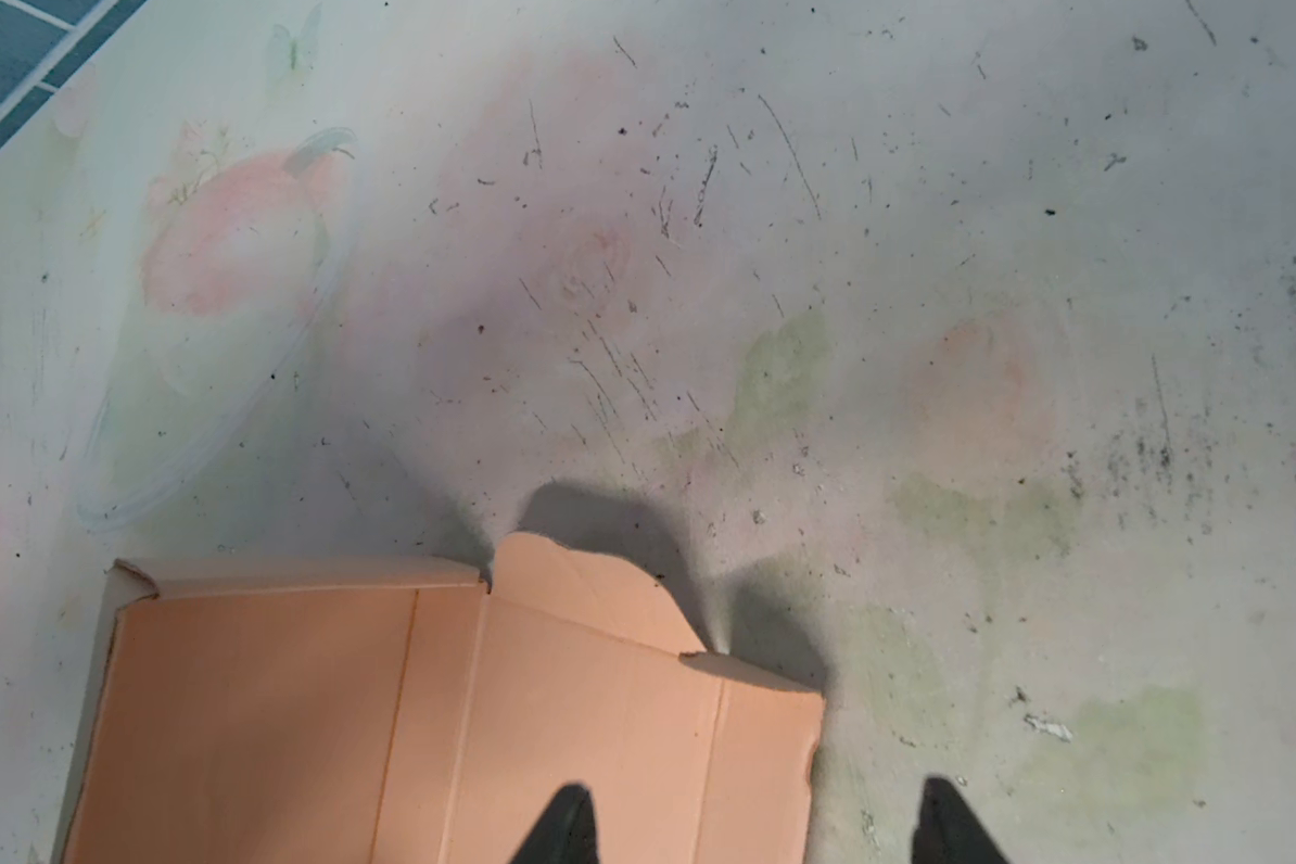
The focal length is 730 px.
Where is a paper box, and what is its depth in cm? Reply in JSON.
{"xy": [338, 729], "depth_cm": 26.8}
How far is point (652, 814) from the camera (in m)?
0.24
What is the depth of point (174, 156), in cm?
44.0
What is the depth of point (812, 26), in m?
0.26
